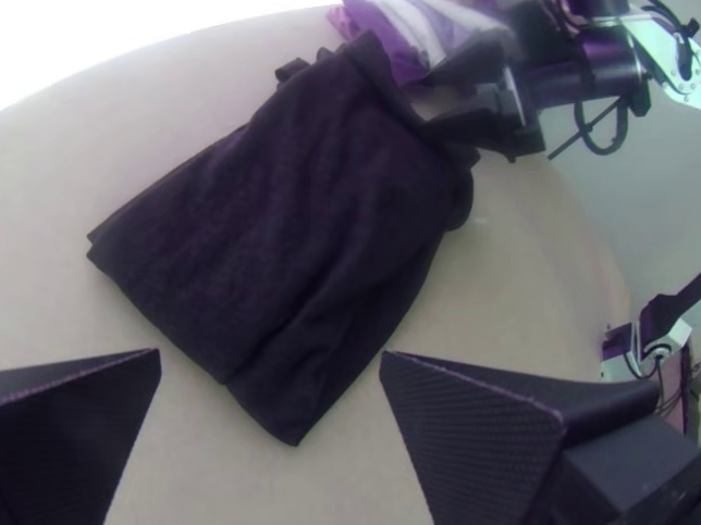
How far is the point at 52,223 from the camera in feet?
0.59

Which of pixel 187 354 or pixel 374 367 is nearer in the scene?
pixel 187 354

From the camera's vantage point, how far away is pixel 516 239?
425 mm

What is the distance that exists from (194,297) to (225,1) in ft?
1.27

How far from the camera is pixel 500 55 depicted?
298mm

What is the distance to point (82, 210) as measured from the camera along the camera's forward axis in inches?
7.62

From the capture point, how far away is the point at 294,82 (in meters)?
0.25

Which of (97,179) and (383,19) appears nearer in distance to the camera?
(97,179)

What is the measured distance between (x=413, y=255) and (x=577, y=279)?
0.36m

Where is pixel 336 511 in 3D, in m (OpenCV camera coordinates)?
(0.000, 0.159, 0.203)

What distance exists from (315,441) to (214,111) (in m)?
0.26

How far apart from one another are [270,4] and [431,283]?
0.40 meters

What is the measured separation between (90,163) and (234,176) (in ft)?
0.36

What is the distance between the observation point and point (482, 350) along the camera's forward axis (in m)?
0.32

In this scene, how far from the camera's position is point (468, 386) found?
7.1 centimetres

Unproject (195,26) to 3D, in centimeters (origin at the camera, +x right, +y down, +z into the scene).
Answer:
(-14.9, -25.3, 31.5)

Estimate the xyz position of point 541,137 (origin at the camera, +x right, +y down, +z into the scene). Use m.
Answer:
(0.146, -0.090, 0.242)

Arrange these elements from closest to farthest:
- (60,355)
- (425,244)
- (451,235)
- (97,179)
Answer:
(60,355) < (97,179) < (425,244) < (451,235)

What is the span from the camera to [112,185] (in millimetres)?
211

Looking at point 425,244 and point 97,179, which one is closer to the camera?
point 97,179

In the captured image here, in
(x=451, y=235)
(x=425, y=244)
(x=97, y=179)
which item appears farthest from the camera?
(x=451, y=235)

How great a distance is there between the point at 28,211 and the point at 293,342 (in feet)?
0.62

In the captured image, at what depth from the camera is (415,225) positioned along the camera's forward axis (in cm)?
28.4
